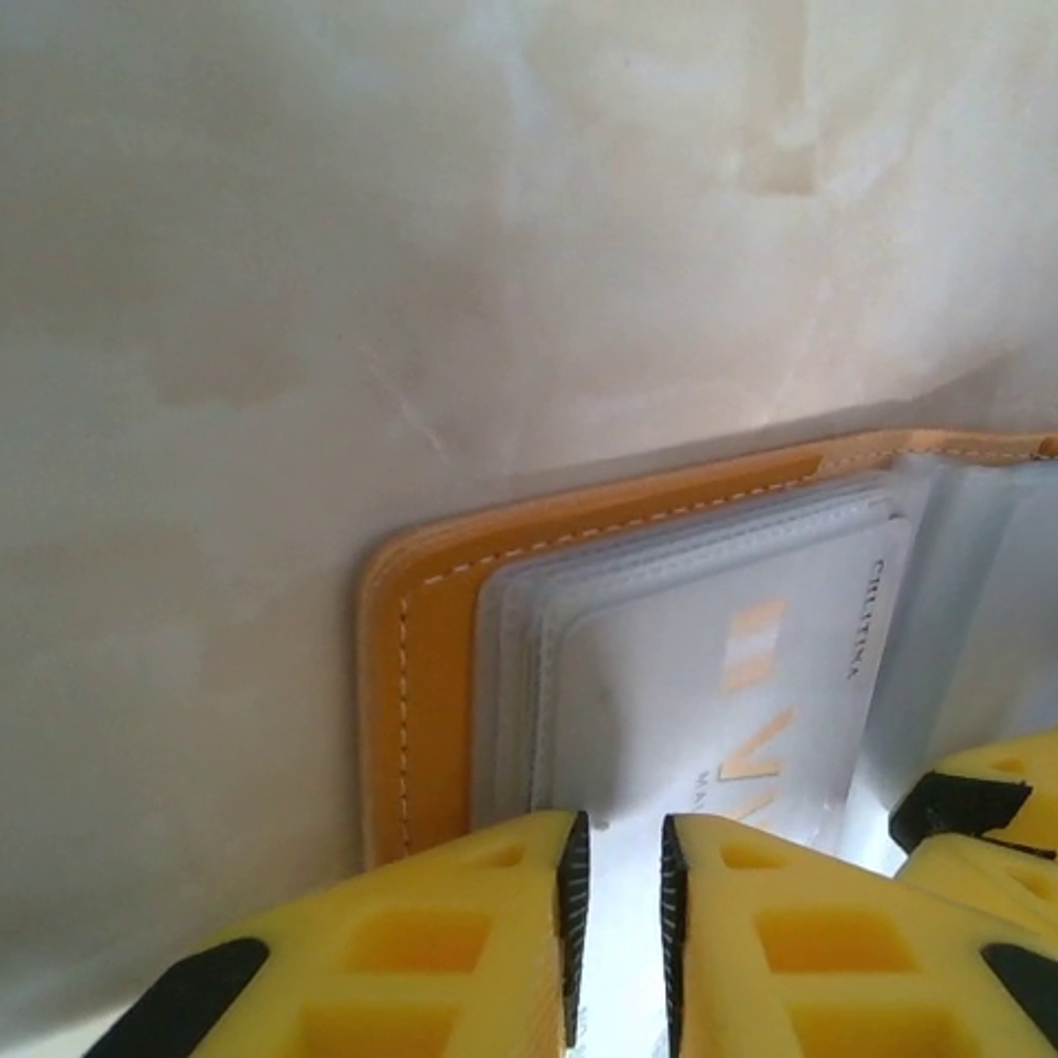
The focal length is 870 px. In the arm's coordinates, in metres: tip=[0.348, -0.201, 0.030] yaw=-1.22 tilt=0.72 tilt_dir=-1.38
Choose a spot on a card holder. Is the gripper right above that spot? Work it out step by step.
Card holder: pixel (417, 622)
Going straight down, the gripper lands at: (598, 829)
Gap right in the image: about -0.014 m
Gap up in the image: about 0.032 m
Image right, in the arm's axes = (cos(yaw), sin(yaw)) = (cos(-1.22), sin(-1.22)) = (0.344, -0.939)
Image up, in the arm's axes = (-sin(yaw), cos(yaw)) = (0.939, 0.344)
Move = gap right * image right + gap up * image up = -0.014 * (0.344, -0.939) + 0.032 * (0.939, 0.344) = (0.025, 0.024) m
Target = tip + move = (0.348, -0.201) + (0.025, 0.024) = (0.373, -0.177) m
Length of the move = sqrt(0.025^2 + 0.024^2) = 0.035 m
Lined up (within 0.02 m)? 0.035 >= 0.02, so no
